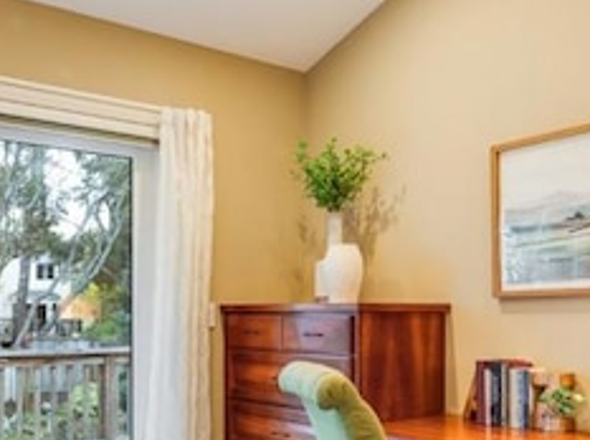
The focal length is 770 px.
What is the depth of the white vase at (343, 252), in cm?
330.3
